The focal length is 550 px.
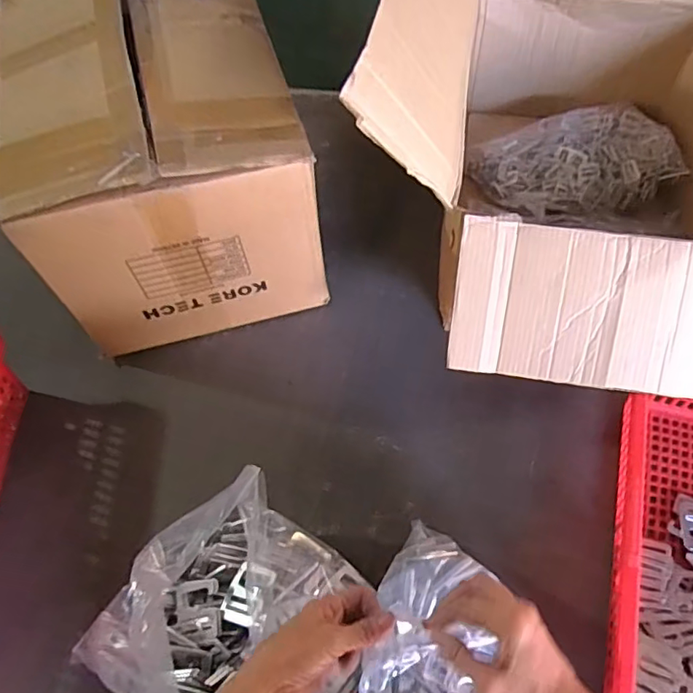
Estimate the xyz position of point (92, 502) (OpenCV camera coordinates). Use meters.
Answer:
(-0.320, 0.203, 0.725)

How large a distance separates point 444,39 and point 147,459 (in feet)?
2.196

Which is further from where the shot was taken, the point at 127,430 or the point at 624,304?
the point at 127,430

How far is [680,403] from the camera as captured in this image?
71.2cm

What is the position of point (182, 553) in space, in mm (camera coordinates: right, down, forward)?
(-160, 207, 549)

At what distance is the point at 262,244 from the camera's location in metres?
0.742

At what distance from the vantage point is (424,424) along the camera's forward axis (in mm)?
745

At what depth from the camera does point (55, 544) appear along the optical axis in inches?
27.50

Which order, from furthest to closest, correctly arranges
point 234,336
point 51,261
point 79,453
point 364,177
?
point 364,177, point 234,336, point 79,453, point 51,261

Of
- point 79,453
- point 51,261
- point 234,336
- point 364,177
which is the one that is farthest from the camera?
point 364,177

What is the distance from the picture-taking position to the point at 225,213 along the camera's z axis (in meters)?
0.681

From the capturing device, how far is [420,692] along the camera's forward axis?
1.638 ft

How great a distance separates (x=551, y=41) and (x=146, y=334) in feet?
2.792

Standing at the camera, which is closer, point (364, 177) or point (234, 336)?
point (234, 336)

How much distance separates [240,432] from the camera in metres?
0.748

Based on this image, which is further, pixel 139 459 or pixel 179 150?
pixel 139 459

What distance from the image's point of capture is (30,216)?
63.5 cm

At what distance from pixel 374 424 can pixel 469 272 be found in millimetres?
249

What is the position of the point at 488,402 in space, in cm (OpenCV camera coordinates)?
(20.5, 8.1, 75.7)

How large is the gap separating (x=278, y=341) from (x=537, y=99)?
2.361ft

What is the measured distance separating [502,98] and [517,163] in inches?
9.02

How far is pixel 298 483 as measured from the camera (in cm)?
70.5

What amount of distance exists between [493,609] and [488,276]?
15.22 inches
